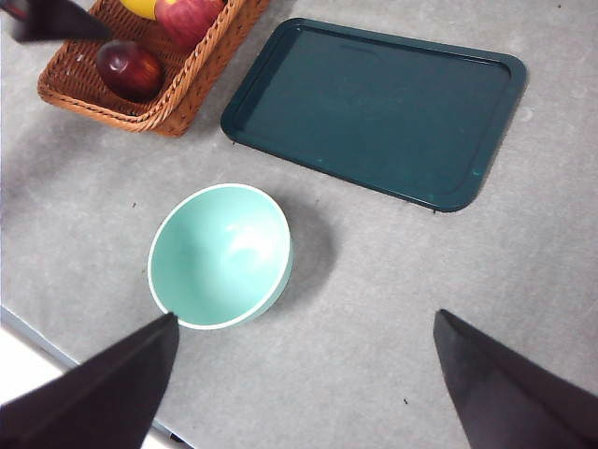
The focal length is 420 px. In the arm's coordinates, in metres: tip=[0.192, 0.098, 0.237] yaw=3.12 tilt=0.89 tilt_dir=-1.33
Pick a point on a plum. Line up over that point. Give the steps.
Plum: at (131, 70)
Going straight down, the gripper lands at: (396, 396)
Gap right in the image ~ -0.241 m
Gap up in the image ~ 0.319 m
Image right, in the arm's axes = (cos(yaw), sin(yaw)) = (cos(3.12), sin(3.12)) = (-1.000, 0.022)
Image up, in the arm's axes = (-sin(yaw), cos(yaw)) = (-0.022, -1.000)
Move = gap right * image right + gap up * image up = -0.241 * (-1.000, 0.022) + 0.319 * (-0.022, -1.000) = (0.234, -0.324) m
Target = tip + move = (0.192, 0.098) + (0.234, -0.324) = (0.426, -0.226) m
Distance to move = sqrt(0.234**2 + (-0.324)**2) = 0.400 m
Already lined up (within 0.02 m)? 0.400 >= 0.02, so no
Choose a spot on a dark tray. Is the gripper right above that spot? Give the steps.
Dark tray: at (374, 108)
Going straight down, the gripper lands at: (396, 396)
Gap right in the image ~ 0.003 m
Gap up in the image ~ 0.256 m
Image right, in the arm's axes = (cos(yaw), sin(yaw)) = (cos(3.12), sin(3.12)) = (-1.000, 0.022)
Image up, in the arm's axes = (-sin(yaw), cos(yaw)) = (-0.022, -1.000)
Move = gap right * image right + gap up * image up = 0.003 * (-1.000, 0.022) + 0.256 * (-0.022, -1.000) = (-0.009, -0.256) m
Target = tip + move = (0.192, 0.098) + (-0.009, -0.256) = (0.183, -0.158) m
Distance to move = sqrt((-0.009)**2 + (-0.256)**2) = 0.256 m
Lined up (within 0.02 m)? 0.256 >= 0.02, so no
